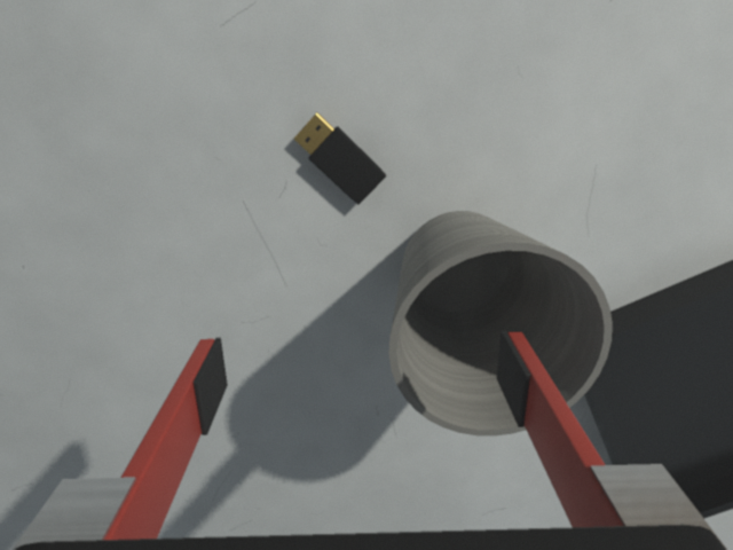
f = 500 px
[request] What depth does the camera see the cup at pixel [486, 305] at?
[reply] 10.7 inches
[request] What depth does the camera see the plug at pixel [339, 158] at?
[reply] 9.3 inches
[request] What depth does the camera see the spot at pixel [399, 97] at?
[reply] 9.2 inches
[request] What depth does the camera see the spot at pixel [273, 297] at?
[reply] 10.8 inches
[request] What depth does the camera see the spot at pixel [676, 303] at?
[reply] 10.3 inches
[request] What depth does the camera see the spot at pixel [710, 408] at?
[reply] 12.0 inches
